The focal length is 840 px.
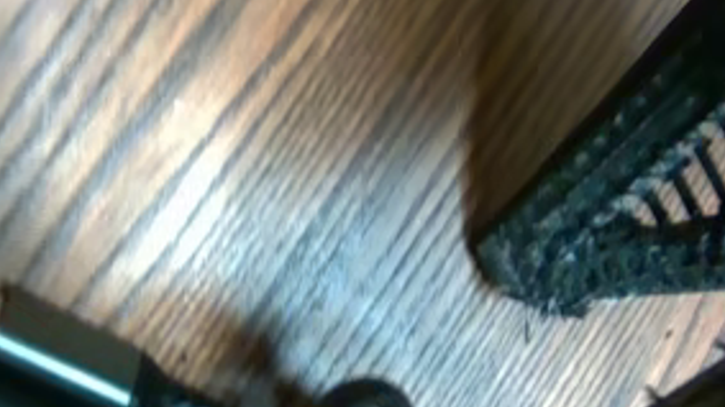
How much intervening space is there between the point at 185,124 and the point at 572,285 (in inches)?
3.04

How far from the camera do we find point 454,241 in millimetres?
155

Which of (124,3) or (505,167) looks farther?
(505,167)

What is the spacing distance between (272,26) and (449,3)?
0.112 feet

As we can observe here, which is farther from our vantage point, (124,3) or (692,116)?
(692,116)

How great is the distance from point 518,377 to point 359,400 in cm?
6.3

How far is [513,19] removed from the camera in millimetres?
154

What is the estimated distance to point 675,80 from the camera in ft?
0.45

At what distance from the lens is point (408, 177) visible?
0.479 ft

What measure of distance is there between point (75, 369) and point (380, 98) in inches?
2.61

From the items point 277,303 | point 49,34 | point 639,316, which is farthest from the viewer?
point 639,316

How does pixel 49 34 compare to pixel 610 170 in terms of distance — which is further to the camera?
pixel 610 170

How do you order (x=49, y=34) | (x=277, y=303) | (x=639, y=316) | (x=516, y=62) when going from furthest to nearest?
(x=639, y=316)
(x=516, y=62)
(x=277, y=303)
(x=49, y=34)

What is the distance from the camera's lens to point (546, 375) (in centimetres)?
17.6

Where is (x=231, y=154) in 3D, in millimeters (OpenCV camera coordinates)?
(-20, -7, 125)

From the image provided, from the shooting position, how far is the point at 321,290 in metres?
0.14

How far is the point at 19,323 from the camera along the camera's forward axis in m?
0.10

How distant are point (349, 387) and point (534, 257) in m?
0.05

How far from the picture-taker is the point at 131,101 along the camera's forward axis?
11.4 centimetres

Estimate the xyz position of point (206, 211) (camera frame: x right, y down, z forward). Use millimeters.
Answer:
(-24, 1, 124)

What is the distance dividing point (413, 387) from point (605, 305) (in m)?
0.05

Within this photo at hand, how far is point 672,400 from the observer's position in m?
0.07

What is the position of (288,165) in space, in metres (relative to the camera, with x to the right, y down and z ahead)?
(-0.012, -0.006, 0.131)
